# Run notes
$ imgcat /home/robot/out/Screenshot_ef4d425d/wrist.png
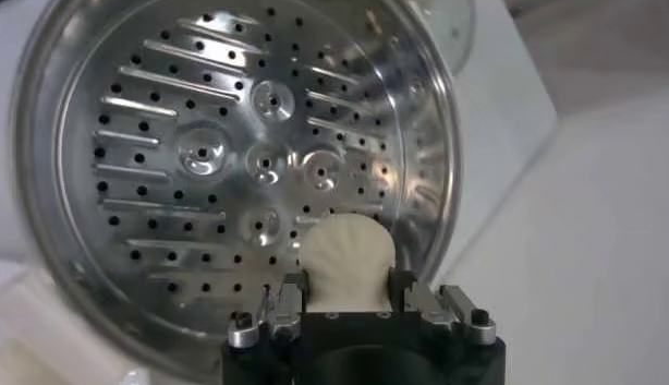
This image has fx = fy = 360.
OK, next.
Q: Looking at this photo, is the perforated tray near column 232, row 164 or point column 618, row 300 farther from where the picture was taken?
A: point column 618, row 300
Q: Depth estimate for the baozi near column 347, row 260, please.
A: 22.8 cm
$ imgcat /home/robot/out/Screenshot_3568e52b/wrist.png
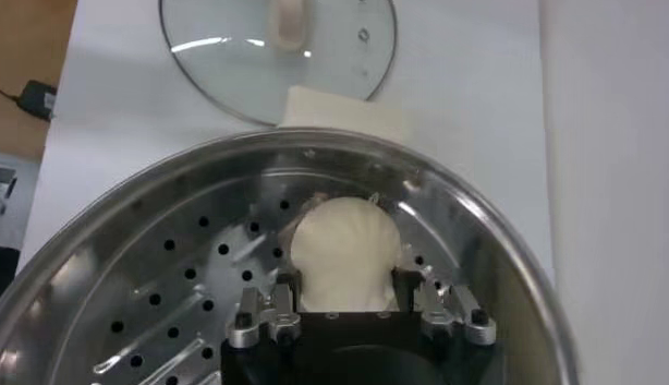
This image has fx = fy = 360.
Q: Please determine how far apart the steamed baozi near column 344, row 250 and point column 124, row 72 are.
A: 33.0 cm
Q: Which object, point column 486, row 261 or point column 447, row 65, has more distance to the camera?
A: point column 447, row 65
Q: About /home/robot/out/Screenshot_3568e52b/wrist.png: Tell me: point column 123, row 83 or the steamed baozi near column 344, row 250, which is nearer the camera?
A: the steamed baozi near column 344, row 250
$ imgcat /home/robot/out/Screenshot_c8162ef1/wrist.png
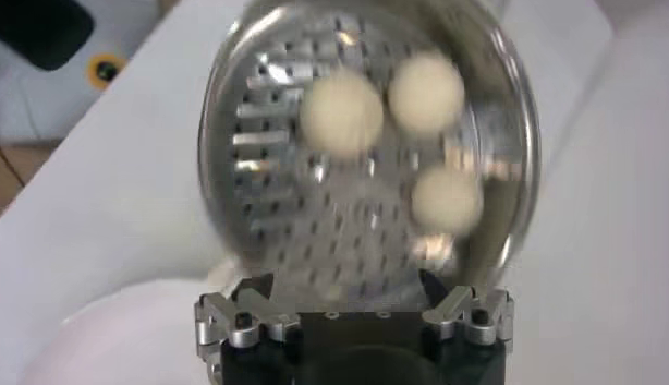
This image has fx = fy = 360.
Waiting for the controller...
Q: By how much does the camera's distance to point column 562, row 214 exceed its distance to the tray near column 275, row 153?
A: 24.0 cm
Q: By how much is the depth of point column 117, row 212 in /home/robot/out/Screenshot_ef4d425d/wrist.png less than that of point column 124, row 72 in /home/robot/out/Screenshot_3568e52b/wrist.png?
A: 14.0 cm
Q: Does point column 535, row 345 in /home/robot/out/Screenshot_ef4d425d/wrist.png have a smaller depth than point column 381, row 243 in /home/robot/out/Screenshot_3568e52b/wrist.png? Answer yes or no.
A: no
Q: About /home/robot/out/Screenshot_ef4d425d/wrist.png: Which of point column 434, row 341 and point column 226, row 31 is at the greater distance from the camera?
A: point column 226, row 31
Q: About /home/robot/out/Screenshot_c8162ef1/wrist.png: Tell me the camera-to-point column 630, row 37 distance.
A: 67.1 cm
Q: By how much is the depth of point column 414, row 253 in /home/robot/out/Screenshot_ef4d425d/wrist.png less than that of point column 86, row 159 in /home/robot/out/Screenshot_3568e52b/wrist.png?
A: 5.8 cm
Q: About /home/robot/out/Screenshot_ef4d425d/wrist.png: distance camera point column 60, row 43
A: 18.8 cm
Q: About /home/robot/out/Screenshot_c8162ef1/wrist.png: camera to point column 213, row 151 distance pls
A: 29.6 cm
